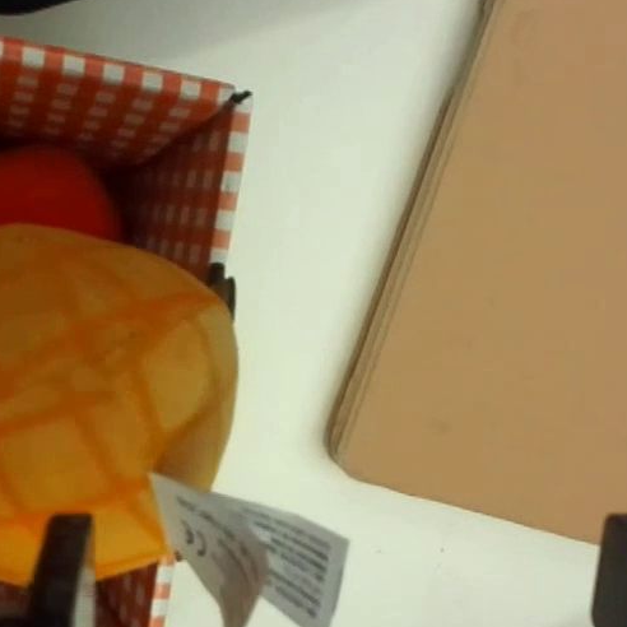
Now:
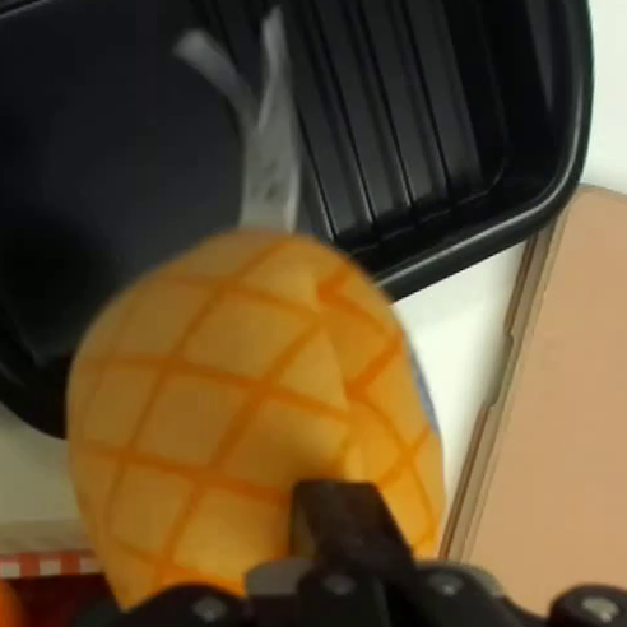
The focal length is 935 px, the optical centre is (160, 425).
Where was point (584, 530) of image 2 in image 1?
[557, 244]
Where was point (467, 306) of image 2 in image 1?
out of view
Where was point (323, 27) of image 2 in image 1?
out of view
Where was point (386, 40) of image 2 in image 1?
out of view
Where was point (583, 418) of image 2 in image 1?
[563, 109]
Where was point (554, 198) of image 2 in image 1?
out of view
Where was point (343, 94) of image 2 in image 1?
out of view
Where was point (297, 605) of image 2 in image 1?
on the gripper
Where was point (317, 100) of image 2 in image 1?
out of view
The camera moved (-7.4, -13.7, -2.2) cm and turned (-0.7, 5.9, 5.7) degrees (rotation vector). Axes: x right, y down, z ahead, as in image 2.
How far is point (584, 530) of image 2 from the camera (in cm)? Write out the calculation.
Same point in image 1: (557, 244)
Lens distortion: small
With the camera's turn undone = (557, 244) rotated by (0.7, -5.9, -5.7) degrees = (429, 206)
Parallax in y = 206 - 530 = -324 px
Pixels from centre = 206 - 425 = -219 px
Depth = (focal length * move down - pixels from centre * move ahead) / parallax = (935 * (-13.7) - (-219) * (-2.2)) / (-324) = (-12809.5 - 481.8) / (-324) = -13291.3 / (-324) = 41.0 cm
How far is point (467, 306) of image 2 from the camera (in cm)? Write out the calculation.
Same point in image 1: out of view, so can't triangulate
Depth by eye ≈ 37.9 cm
